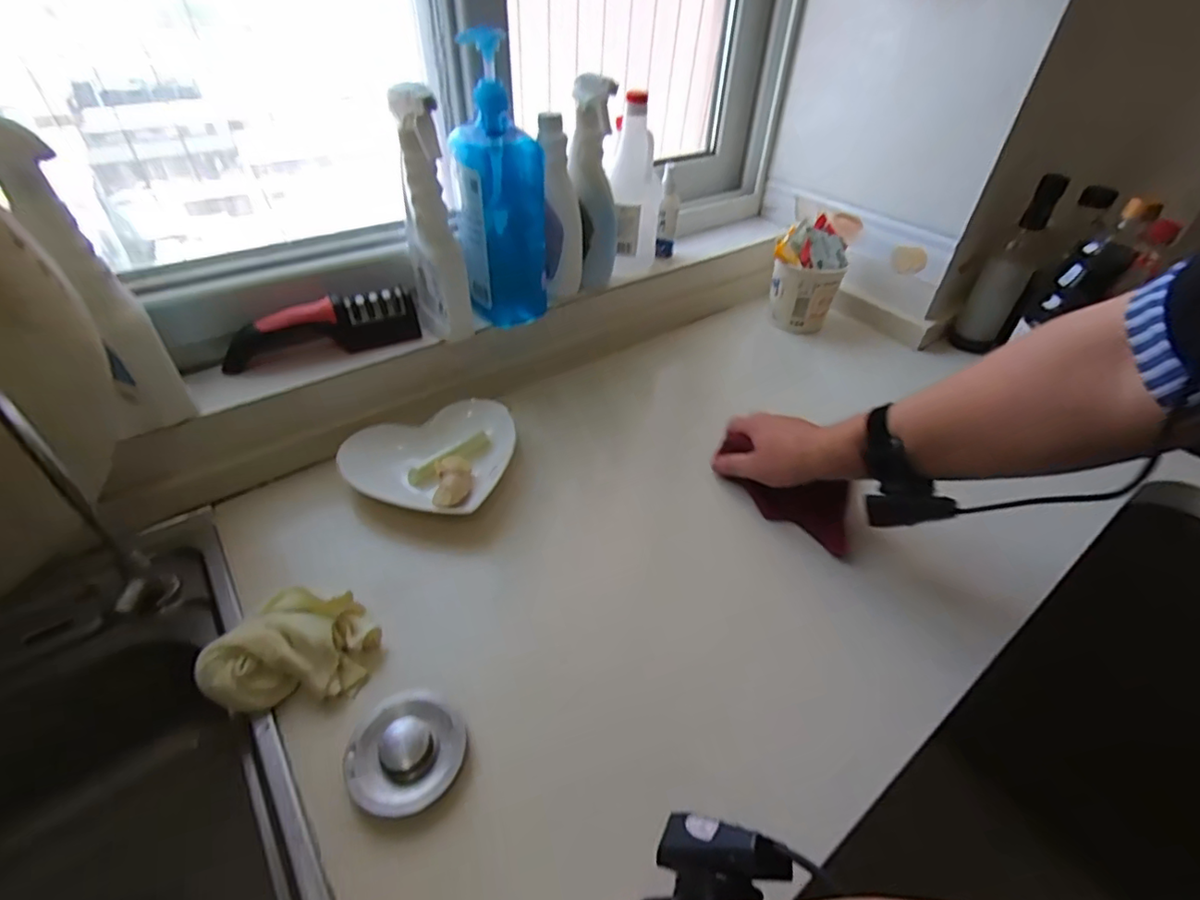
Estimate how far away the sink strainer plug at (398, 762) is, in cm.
40.7
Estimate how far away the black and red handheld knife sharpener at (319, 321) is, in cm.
63.3
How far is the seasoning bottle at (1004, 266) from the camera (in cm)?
82.0
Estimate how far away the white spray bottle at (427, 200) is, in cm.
61.5
